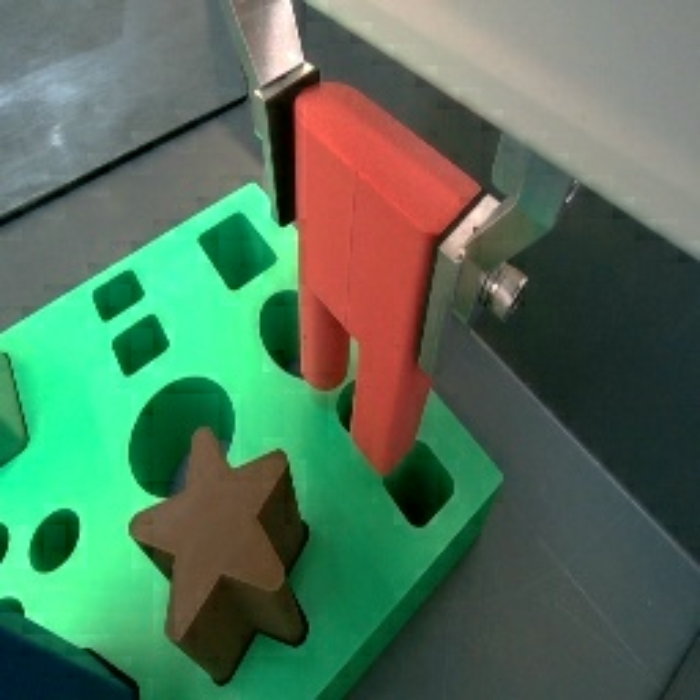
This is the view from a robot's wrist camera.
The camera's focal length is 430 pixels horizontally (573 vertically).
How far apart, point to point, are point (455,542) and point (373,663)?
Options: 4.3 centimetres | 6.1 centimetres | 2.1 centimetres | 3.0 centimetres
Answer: 6.1 centimetres
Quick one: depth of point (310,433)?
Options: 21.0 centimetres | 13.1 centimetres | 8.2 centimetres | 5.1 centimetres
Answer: 21.0 centimetres
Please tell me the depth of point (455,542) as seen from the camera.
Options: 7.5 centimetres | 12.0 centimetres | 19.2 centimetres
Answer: 19.2 centimetres
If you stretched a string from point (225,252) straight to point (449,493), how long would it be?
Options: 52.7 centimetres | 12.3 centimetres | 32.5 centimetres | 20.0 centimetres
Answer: 20.0 centimetres
